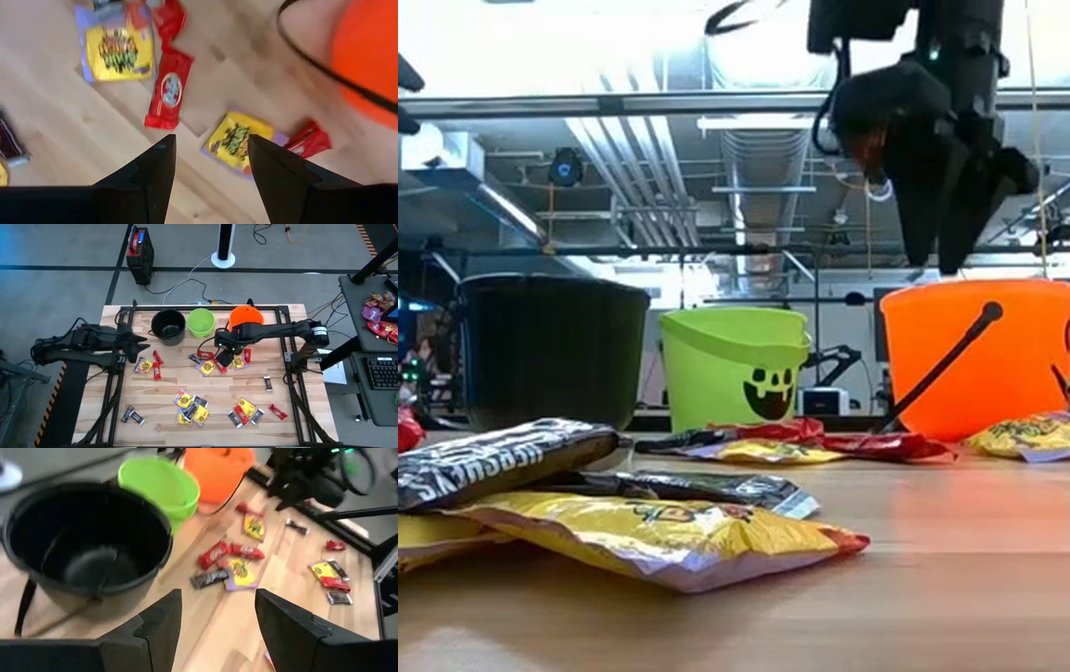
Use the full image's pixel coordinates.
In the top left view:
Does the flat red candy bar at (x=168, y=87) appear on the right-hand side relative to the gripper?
Nope

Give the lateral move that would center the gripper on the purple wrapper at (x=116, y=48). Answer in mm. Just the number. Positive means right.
-97

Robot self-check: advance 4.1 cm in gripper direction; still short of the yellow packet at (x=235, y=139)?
Yep

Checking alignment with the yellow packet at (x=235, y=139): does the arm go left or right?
right

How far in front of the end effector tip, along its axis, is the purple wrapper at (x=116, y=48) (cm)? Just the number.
12.6

